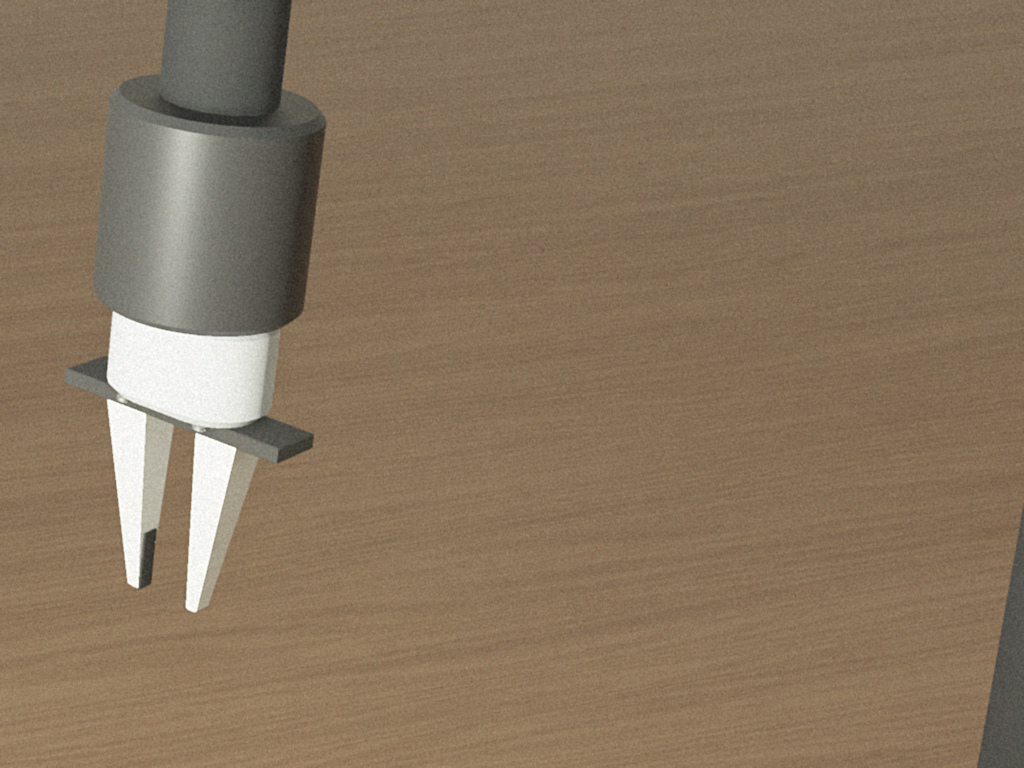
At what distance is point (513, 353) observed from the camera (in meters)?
1.633

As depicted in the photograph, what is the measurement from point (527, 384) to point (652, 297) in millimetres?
170

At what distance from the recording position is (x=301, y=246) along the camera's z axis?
77.8 centimetres

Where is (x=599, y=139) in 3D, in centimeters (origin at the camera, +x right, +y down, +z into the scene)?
(7.7, -21.6, 200.6)

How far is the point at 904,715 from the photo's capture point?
123.7 centimetres

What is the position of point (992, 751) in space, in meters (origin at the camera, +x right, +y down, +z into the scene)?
(0.197, 0.151, 0.935)

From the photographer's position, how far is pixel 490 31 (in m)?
2.273

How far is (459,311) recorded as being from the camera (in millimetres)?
1696

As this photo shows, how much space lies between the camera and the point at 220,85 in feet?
2.469

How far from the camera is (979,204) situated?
1.866 m

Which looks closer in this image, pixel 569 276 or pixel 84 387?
pixel 84 387

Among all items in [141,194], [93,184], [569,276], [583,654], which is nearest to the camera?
[141,194]

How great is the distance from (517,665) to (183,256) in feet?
1.889

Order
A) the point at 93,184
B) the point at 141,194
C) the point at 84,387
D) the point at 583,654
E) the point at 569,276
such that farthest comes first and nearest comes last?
1. the point at 93,184
2. the point at 569,276
3. the point at 583,654
4. the point at 84,387
5. the point at 141,194

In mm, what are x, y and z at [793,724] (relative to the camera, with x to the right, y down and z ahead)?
(152, 184, 1230)

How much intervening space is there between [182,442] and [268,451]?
748 mm

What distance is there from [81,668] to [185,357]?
547mm

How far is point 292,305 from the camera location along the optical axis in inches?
30.88

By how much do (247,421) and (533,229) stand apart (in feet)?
3.452

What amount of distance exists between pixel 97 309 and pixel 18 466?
0.240m

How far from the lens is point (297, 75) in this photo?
2164 millimetres

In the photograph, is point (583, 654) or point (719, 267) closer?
point (583, 654)

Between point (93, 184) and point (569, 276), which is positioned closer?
point (569, 276)
